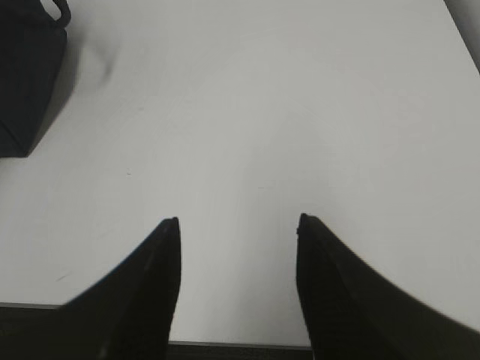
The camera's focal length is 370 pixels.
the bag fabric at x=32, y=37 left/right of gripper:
Left.
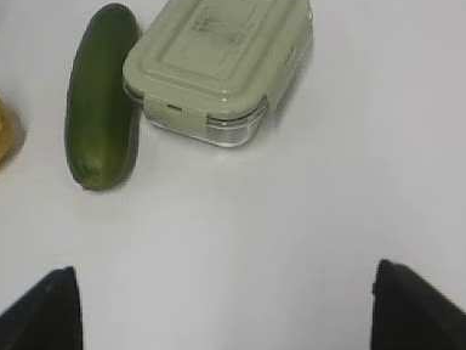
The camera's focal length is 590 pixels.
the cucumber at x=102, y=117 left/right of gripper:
Left.
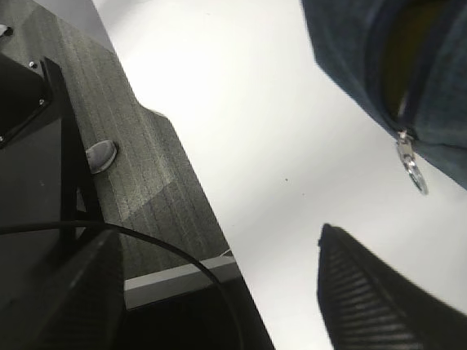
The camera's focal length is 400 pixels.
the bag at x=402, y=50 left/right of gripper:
Right.
